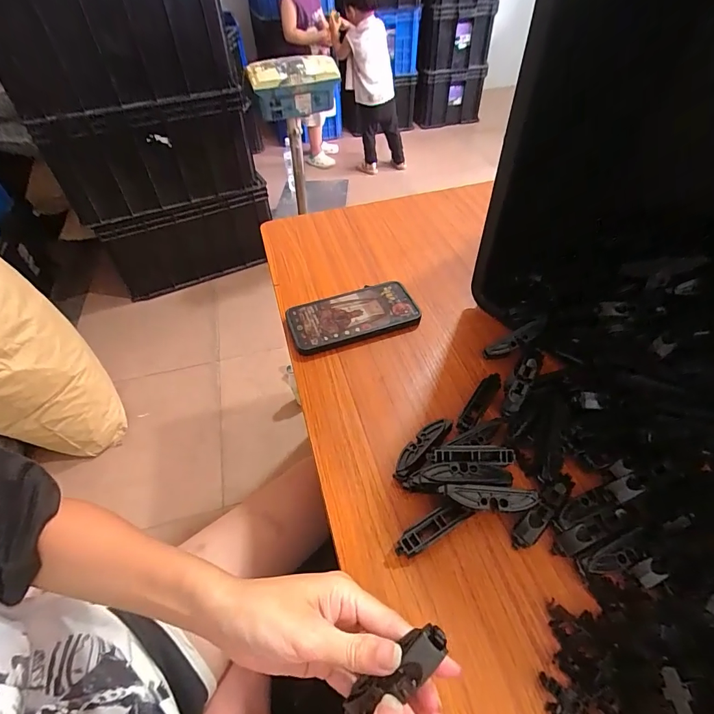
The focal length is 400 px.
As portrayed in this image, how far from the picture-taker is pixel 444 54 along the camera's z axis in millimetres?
2261

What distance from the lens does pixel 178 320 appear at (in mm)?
1541

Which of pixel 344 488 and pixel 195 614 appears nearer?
pixel 195 614

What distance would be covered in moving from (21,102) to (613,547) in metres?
1.561

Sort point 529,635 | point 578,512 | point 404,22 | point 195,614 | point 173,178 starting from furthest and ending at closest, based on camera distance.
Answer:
1. point 404,22
2. point 173,178
3. point 578,512
4. point 529,635
5. point 195,614

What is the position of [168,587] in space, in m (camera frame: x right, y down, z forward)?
(-0.123, 0.150, 0.259)

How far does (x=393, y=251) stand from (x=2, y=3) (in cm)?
109.4

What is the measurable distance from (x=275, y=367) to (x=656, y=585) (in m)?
1.119

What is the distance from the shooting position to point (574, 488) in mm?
345

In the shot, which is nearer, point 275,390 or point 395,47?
point 275,390

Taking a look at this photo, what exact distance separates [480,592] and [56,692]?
0.364 meters

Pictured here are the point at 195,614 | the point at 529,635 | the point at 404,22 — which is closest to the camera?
the point at 195,614

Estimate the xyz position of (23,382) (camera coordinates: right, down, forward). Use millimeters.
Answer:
(-769, 59, 918)

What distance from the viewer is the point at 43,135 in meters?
1.115

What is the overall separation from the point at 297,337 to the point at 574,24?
1.246 ft

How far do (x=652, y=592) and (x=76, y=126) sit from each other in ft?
5.087

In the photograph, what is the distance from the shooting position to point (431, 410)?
1.346 feet

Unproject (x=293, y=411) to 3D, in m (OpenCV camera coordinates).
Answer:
(-0.187, 0.162, 1.175)

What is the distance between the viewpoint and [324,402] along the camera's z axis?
1.391 ft

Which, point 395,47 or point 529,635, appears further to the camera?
point 395,47

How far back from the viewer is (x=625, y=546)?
1.002ft

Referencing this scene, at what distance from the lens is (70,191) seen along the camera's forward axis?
50.29 inches

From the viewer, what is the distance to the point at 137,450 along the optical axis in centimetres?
114.7
